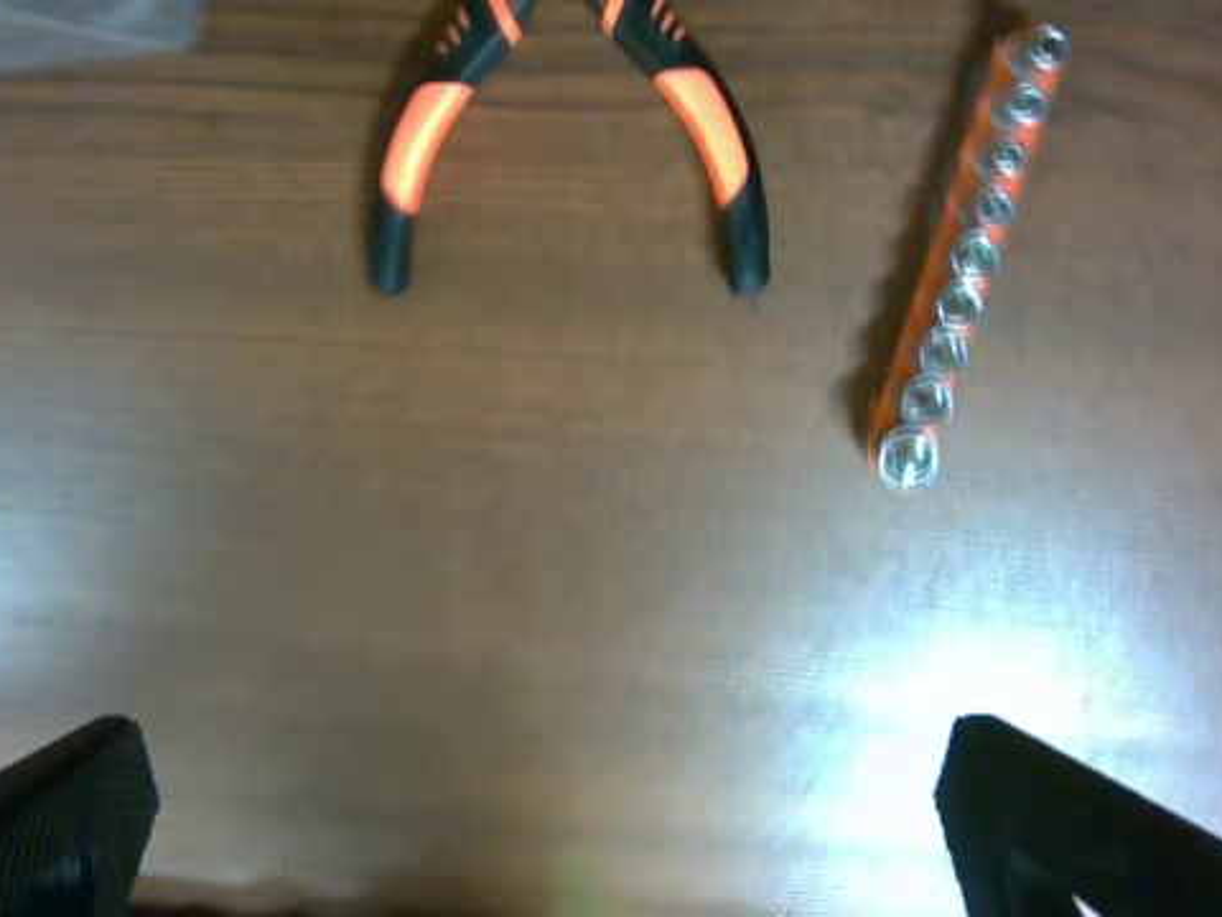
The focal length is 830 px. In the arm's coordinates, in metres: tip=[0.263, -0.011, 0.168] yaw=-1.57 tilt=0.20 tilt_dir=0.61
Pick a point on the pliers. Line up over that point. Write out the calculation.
Pliers: at (449, 90)
Where the gripper would land: (602, 423)
Error right in the picture ≈ -0.043 m
Error up in the picture ≈ 0.096 m
Picture right, in the arm's axes = (cos(yaw), sin(yaw)) = (cos(-1.57), sin(-1.57)) = (0.001, -1.000)
Picture up, in the arm's axes = (-sin(yaw), cos(yaw)) = (1.000, 0.001)
Move = error right × picture right + error up × picture up = -0.043 × (0.001, -1.000) + 0.096 × (1.000, 0.001) = (0.096, 0.043) m
Target = tip + move = (0.263, -0.011) + (0.096, 0.043) = (0.359, 0.032) m
Distance to move = √(0.096² + 0.043²) = 0.105 m
Lined up already (within 0.02 m)? 0.105 ≥ 0.02, so no
